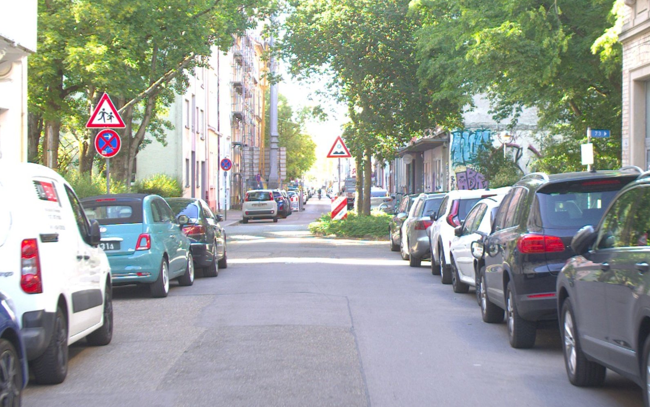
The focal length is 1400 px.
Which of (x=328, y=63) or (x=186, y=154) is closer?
(x=328, y=63)

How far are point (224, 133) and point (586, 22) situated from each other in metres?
46.3

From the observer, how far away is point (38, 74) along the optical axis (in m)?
29.6

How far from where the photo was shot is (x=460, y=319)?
670 inches

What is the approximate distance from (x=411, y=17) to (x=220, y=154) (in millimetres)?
35388

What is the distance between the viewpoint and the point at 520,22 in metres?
31.0

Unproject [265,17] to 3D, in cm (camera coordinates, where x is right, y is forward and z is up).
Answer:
(-182, 4275, 564)

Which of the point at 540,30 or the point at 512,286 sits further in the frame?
the point at 540,30

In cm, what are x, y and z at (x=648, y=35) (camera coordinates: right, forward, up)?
(570, 2454, 294)

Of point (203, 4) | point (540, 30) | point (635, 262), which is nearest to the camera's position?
point (635, 262)

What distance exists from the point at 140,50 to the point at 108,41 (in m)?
4.68

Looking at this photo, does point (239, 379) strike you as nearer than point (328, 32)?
Yes

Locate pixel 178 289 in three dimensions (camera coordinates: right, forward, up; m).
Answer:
(-2.10, 20.03, -1.22)

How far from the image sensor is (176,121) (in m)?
56.4

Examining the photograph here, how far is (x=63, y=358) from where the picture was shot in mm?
10754

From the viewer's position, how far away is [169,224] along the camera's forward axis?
2052cm

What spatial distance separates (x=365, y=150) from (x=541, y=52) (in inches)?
590

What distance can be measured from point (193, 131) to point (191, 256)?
141 ft

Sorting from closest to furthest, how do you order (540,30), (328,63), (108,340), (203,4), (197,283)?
(108,340)
(197,283)
(540,30)
(203,4)
(328,63)

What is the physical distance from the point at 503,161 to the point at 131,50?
19.5m

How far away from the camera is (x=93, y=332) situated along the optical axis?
12125mm

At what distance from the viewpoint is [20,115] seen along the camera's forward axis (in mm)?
28405

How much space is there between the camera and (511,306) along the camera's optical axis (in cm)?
1431
